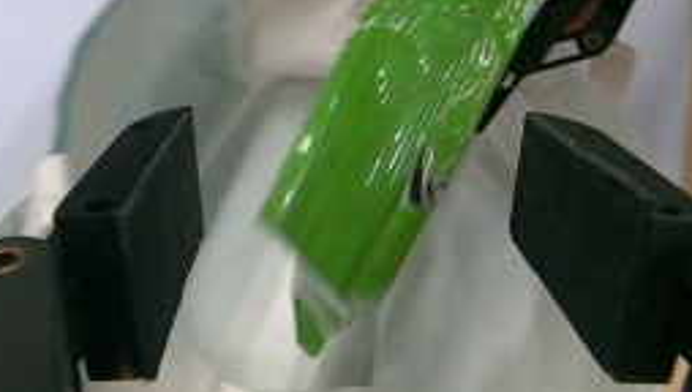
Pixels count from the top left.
Q: Pixel (491, 322) — depth?
A: 243 mm
Q: Tell me the distance from the viewpoint to pixel (638, 300).
A: 82 mm
Q: Quick one: pixel (589, 118) or pixel (551, 240), which is farther out from the camera?
A: pixel (589, 118)
Q: Which is closer to where the photo was taken from, pixel (194, 28) or pixel (611, 336)?
A: pixel (611, 336)
Q: How far back from the lens is pixel (118, 85)?
A: 207 mm
Q: Estimate the true distance between pixel (194, 28) and pixel (638, 300).
A: 231 mm
